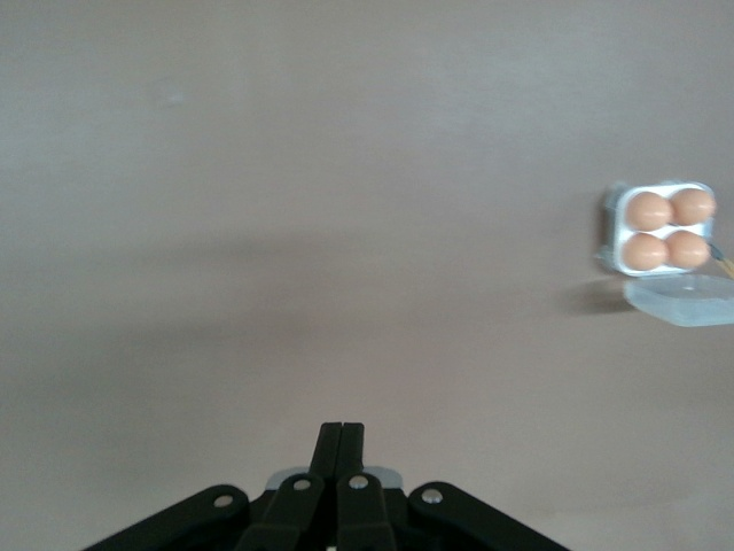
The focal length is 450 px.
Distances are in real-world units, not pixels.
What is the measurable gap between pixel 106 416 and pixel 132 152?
32.7cm

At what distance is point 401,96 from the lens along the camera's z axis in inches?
18.56

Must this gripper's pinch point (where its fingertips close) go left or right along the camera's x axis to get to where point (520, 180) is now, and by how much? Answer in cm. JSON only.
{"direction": "right", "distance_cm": 17.9}

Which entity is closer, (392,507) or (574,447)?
(392,507)

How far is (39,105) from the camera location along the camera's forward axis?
18.05 inches

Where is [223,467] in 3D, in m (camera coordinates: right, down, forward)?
(-0.194, 0.246, 0.580)

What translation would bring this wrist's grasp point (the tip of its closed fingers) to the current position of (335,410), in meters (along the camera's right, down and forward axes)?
(-0.034, 0.103, 0.400)

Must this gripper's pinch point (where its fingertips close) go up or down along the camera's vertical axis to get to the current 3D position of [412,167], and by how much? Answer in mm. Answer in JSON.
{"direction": "up", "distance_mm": 187}

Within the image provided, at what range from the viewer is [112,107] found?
46.2 centimetres

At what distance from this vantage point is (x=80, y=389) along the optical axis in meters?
0.543

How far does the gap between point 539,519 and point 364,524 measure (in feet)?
2.113

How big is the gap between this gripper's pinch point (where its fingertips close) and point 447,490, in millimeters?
62

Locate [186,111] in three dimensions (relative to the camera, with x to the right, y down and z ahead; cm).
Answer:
(-19.4, -17.8, 46.6)

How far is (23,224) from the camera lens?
0.489 m

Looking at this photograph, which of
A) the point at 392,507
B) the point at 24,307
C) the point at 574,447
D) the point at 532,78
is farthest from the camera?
the point at 574,447

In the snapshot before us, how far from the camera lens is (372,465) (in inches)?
23.01

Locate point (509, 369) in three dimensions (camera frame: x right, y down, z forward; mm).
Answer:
(175, 112, 559)

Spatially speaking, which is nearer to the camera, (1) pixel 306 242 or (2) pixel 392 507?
(2) pixel 392 507

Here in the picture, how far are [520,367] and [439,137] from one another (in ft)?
0.981

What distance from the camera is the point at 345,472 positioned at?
4.94 inches

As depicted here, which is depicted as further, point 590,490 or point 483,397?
point 590,490

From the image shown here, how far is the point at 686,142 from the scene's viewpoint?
1.626 ft

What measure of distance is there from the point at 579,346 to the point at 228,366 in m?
0.437

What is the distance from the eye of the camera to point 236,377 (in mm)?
547

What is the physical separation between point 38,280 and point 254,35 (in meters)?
0.367

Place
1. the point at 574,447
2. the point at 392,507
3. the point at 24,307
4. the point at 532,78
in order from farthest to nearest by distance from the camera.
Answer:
1. the point at 574,447
2. the point at 24,307
3. the point at 532,78
4. the point at 392,507
